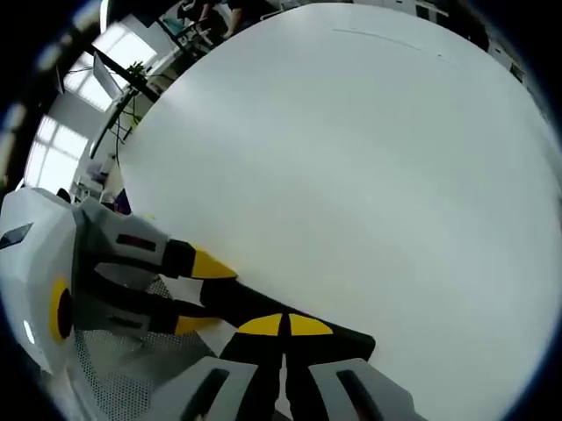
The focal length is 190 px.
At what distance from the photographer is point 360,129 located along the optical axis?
151 mm

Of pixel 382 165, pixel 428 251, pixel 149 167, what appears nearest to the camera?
pixel 428 251

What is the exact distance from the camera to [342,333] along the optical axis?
109 millimetres

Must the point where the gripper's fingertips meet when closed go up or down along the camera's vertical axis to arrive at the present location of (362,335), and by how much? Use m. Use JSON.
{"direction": "down", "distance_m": 0.025}

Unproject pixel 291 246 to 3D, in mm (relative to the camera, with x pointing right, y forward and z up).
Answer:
(7, 146, -18)

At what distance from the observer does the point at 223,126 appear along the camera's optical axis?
0.214 metres

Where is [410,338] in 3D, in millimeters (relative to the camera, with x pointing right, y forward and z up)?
(99, 98, -89)

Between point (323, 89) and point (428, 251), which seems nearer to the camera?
point (428, 251)

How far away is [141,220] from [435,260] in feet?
0.672

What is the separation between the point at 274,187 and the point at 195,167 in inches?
4.77

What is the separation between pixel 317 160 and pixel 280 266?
97mm

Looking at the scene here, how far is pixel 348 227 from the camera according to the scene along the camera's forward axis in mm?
136

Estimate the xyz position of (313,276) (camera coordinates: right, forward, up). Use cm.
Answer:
(2.4, 13.5, -4.0)

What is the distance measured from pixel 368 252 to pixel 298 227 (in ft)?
0.192

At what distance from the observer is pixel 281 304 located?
13.0cm

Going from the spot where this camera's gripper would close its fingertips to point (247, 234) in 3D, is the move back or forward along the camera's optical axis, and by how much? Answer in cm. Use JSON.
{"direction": "forward", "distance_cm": 3.4}

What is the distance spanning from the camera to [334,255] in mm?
134

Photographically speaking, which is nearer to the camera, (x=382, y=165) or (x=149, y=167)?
(x=382, y=165)

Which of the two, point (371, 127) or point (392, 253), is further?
point (371, 127)

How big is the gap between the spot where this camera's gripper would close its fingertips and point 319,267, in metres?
0.029

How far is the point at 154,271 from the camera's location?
95 millimetres

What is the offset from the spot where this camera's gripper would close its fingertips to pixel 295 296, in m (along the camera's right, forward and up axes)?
(-0.001, 0.008, -0.001)

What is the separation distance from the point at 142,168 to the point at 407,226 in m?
0.420

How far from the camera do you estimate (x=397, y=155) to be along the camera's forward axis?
13.4cm

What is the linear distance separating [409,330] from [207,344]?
184 mm

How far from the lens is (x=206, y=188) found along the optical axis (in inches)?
7.61

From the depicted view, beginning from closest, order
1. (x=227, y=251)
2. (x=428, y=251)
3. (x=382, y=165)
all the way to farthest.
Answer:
1. (x=428, y=251)
2. (x=382, y=165)
3. (x=227, y=251)
